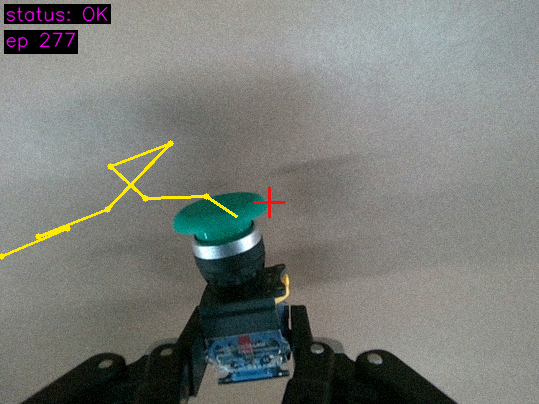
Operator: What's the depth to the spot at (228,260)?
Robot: Roughly 127 mm.
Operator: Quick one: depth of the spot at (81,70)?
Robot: 174 mm, roughly.
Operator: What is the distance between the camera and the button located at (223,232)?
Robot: About 128 mm.
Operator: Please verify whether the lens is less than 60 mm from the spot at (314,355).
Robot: no
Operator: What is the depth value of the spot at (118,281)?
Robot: It's 222 mm away.
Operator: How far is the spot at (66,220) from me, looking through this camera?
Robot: Depth: 208 mm.
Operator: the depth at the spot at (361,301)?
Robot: Maybe 212 mm.
